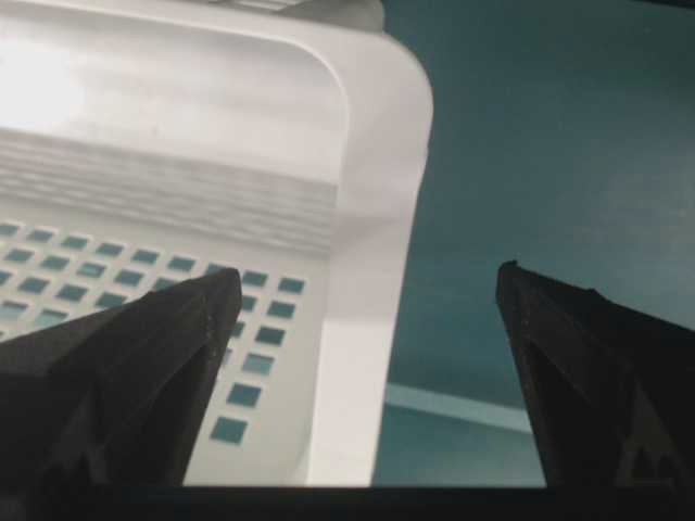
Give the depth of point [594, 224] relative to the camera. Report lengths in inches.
Point [594, 224] sits about 10.5 inches away.
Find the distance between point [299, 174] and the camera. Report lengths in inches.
Estimated at 10.9 inches.
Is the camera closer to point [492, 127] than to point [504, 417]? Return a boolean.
True
